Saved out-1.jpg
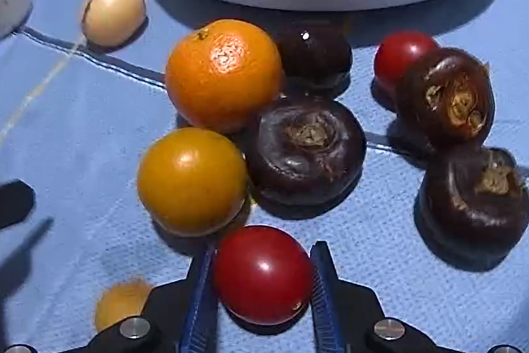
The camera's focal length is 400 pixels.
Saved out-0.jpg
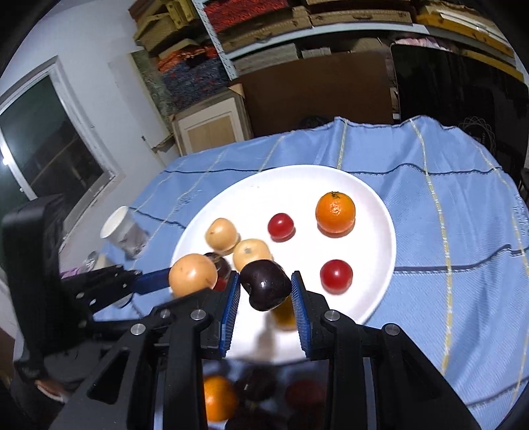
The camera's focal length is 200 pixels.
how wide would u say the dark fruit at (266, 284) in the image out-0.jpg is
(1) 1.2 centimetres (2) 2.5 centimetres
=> (2) 2.5 centimetres
